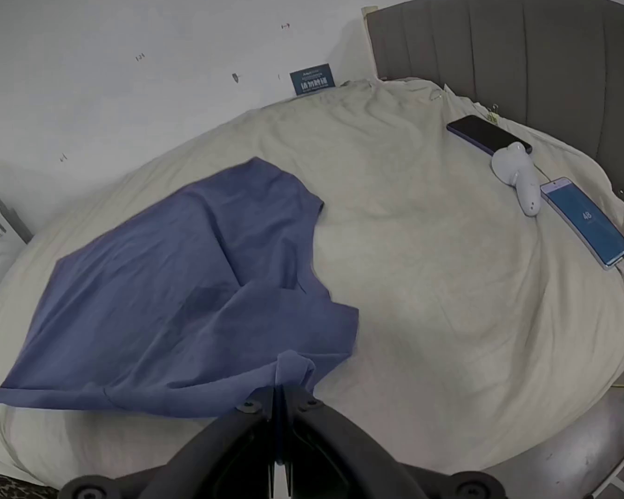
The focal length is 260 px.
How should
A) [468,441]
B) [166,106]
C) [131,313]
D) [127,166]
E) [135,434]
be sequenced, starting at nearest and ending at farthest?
1. [468,441]
2. [135,434]
3. [131,313]
4. [166,106]
5. [127,166]

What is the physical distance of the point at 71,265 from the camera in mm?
449

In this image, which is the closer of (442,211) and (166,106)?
(442,211)

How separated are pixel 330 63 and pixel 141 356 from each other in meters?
1.246

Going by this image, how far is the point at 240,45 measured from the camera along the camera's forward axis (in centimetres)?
87.9

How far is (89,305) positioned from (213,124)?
98.9 centimetres

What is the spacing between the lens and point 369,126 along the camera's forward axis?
0.520 m

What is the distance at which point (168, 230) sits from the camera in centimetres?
41.3

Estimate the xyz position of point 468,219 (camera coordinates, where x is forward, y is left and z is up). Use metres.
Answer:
(0.284, -0.188, 0.039)

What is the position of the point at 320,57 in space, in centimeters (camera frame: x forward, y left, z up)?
(97.3, -5.8, 84.4)

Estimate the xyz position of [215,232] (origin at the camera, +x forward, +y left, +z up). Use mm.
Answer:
(362, 138, 25)

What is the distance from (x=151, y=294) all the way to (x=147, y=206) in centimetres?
32.8

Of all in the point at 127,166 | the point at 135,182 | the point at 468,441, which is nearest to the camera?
the point at 468,441

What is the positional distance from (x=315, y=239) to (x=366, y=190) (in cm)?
11.3

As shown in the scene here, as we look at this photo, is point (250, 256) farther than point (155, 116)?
No

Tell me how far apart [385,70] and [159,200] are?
91.5 centimetres

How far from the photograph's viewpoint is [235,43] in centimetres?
86.8

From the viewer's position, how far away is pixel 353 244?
298 mm

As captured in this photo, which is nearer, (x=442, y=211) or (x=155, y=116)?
(x=442, y=211)

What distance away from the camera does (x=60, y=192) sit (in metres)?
1.006

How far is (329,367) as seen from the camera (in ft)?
0.650

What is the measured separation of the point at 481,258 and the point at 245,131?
0.757m

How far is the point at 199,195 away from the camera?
0.435 m
